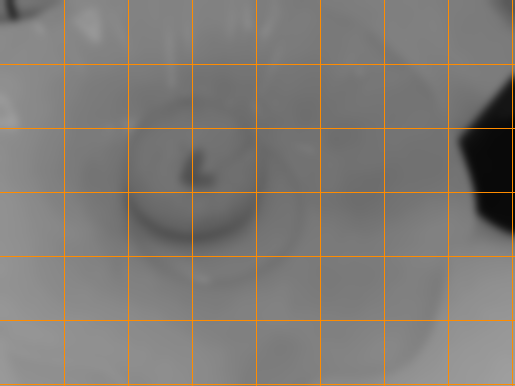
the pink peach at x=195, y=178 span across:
0.063m
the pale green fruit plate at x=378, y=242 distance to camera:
0.248m
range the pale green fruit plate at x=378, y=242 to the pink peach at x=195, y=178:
0.101m
